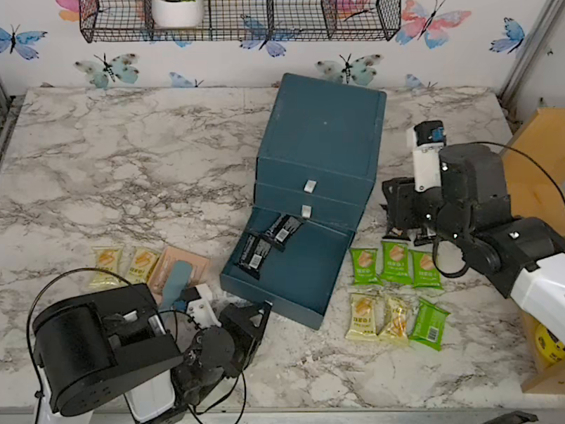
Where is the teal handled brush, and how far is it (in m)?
(178, 280), 0.934 m
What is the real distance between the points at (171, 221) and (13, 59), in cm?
52.1
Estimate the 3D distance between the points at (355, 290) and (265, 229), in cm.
19.2
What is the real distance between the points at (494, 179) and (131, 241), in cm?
64.3
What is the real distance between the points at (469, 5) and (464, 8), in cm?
1.3
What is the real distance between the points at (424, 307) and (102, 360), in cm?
61.8
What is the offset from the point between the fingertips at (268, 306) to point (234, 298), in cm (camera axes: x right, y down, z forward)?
-5.6, -0.3, 3.8
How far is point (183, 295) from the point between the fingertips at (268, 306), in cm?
14.4
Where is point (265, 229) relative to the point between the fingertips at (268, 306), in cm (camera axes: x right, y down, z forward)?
0.2, -11.5, 9.5
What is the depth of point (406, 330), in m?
0.877
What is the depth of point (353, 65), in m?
1.209
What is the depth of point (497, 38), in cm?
114.6
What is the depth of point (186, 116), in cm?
119.6
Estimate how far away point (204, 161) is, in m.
1.117
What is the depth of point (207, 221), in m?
1.024
